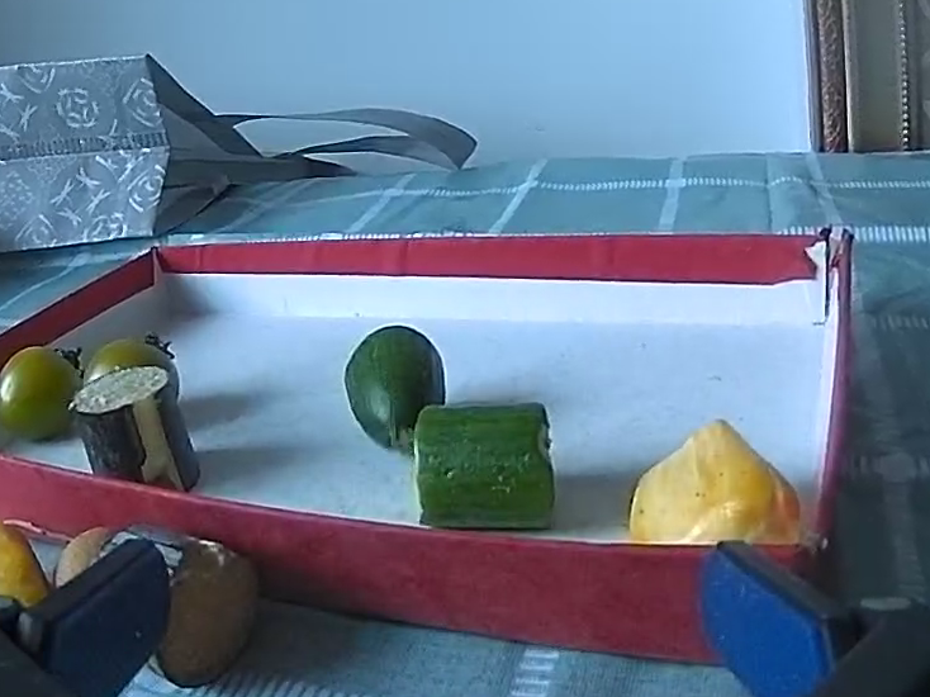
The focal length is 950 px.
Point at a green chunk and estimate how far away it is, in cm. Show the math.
Pixel: (479, 463)
Edges: (415, 469), (552, 465)
Size in the image = sqrt((552 - 415)**2 + (469 - 465)**2) = 137 px
True size ~ 3.5 cm
Depth = focal length * true size / size in the image = 950 * 3.5 / 137 = 24.3 cm
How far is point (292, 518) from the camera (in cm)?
21.4
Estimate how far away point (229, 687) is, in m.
0.209
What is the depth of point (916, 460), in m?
0.250
